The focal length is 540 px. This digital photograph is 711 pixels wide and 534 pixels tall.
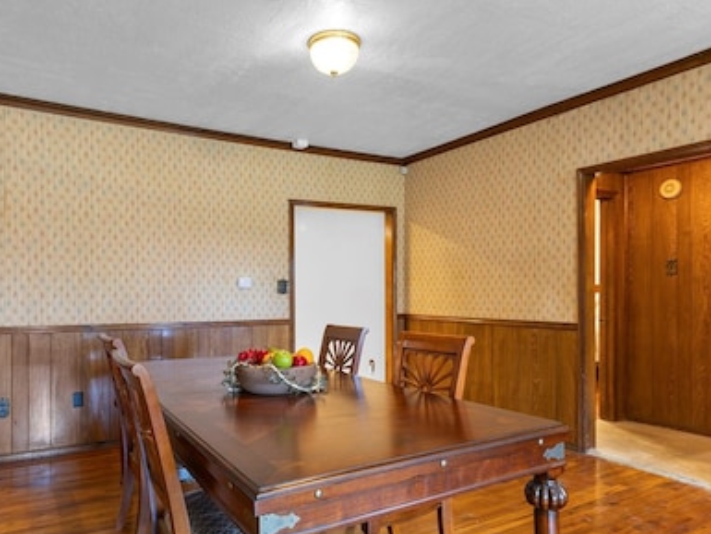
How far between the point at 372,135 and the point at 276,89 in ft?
4.33

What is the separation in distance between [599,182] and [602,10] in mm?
2312

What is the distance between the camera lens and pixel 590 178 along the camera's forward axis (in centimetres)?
406

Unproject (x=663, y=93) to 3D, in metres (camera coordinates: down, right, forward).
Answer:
(-1.06, 1.88, 3.57)

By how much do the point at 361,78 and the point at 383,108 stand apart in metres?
0.58

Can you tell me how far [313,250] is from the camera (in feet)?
16.8

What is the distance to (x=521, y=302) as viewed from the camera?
173 inches

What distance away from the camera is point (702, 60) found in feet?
11.0

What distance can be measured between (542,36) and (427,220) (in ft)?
8.07

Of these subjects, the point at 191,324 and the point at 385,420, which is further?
the point at 191,324

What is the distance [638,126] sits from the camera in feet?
12.1

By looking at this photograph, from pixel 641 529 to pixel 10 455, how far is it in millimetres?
3844

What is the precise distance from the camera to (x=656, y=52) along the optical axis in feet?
10.9

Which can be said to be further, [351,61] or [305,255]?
[305,255]

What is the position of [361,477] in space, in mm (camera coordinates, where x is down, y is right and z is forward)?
(495, 10, 1236)

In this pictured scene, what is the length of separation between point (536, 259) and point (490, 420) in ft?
9.27

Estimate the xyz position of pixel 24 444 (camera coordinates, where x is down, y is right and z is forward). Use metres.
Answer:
(1.24, -2.32, 3.52)

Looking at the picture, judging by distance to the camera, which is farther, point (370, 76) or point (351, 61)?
point (370, 76)

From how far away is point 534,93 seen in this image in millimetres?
3926

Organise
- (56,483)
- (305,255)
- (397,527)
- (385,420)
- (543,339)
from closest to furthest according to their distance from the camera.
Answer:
(385,420) → (397,527) → (56,483) → (543,339) → (305,255)

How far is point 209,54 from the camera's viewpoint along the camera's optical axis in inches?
123

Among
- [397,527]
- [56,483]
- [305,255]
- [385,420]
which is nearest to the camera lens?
[385,420]

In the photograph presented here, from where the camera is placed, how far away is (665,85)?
3.56 metres
